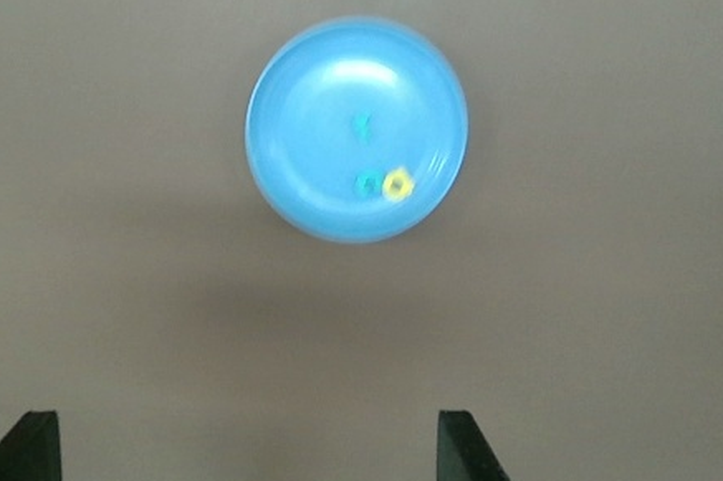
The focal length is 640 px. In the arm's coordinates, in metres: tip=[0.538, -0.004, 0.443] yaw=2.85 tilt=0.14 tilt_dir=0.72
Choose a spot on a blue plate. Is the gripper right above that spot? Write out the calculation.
Blue plate: pixel (358, 124)
Spot straight below the gripper: (314, 152)
Gap right in the image ≈ 0.040 m
Gap up in the image ≈ 0.026 m
Image right, in the arm's axes = (cos(yaw), sin(yaw)) = (cos(2.85), sin(2.85)) = (-0.958, 0.287)
Image up, in the arm's axes = (-sin(yaw), cos(yaw)) = (-0.287, -0.958)
Move = gap right × image right + gap up × image up = 0.040 × (-0.958, 0.287) + 0.026 × (-0.287, -0.958) = (-0.046, -0.013) m
New position = tip + move = (0.538, -0.004) + (-0.046, -0.013) = (0.492, -0.017) m
Length of the move = √((-0.046)² + (-0.013)²) = 0.048 m
Lined up (within 0.02 m)? 0.048 ≥ 0.02, so no
